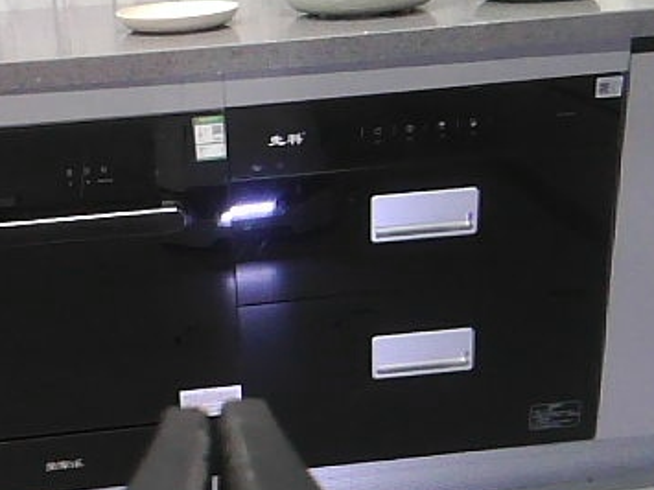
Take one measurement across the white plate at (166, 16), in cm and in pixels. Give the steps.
Actual span ≈ 17.8 cm
Edges: (118, 16), (229, 16)
Span in pixels = 229 - 118 = 111 px
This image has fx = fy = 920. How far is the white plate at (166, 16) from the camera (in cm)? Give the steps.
Distance from the camera = focal length × actual span / span in pixels = 920 × 17.8 / 111 = 147.5 cm
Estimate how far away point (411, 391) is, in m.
1.498
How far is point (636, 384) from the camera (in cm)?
152.5
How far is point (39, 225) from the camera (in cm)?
131.4
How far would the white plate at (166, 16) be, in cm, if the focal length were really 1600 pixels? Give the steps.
Distance from the camera = focal length × actual span / span in pixels = 1600 × 17.8 / 111 = 256.6 cm
